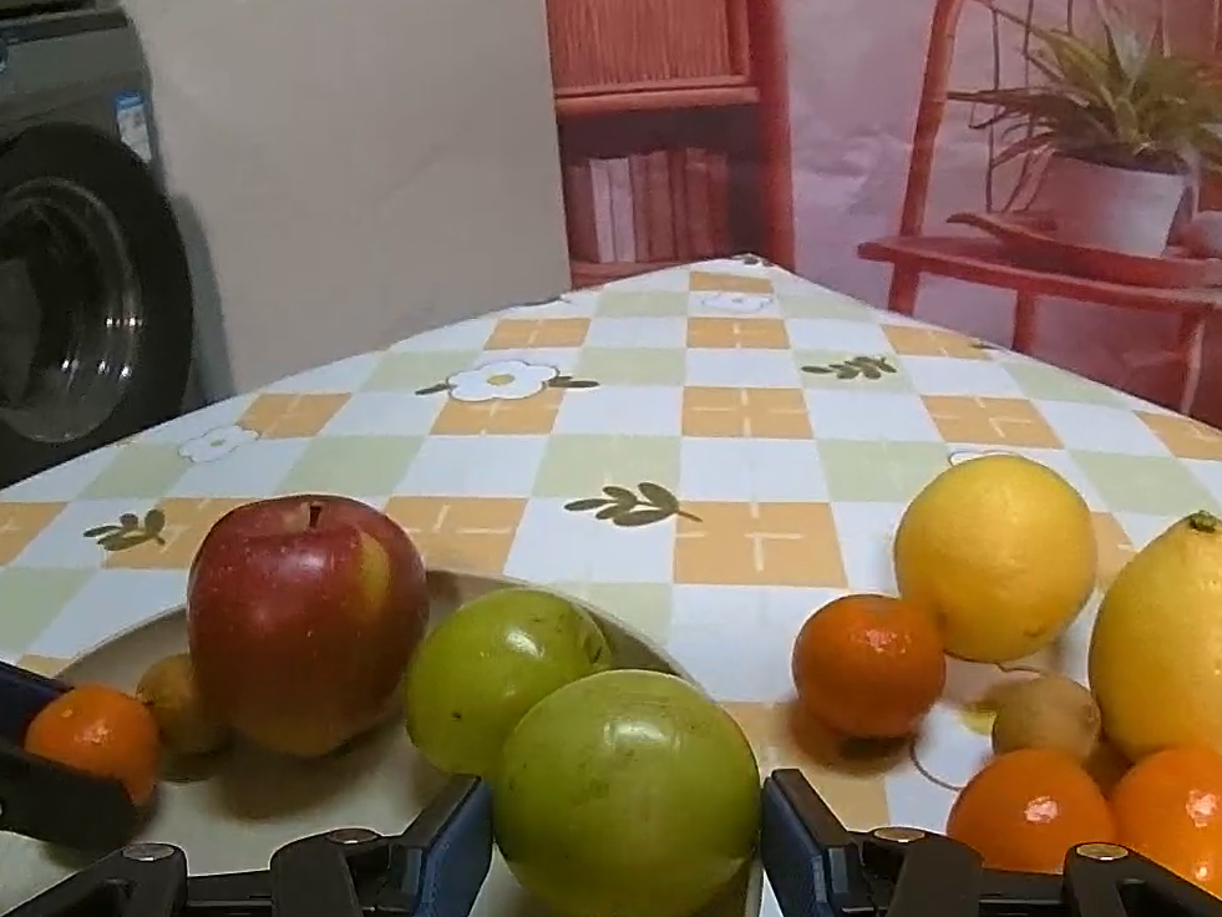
[request] To switch this shot from landscape to portrait, suppose you rotate it a quarter turn to the right, clockwise. Would the green fruit near (623, 786) then sit above or below the red apple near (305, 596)?
[reply] below
[request] Under the convention that brightness falls off with distance from the lens in a depth image, which object shows up more dimly, the red apple or the green fruit near (623, 786)?
[reply] the red apple
[request] Suppose the image were accidentally flipped horizontally. Would the red apple then show up to the left or right of the green fruit near (623, 786)?
[reply] right
[request] If a function returns true when its first argument is nearer the camera, does `check(the red apple, the green fruit near (623, 786))` return true?
[reply] no
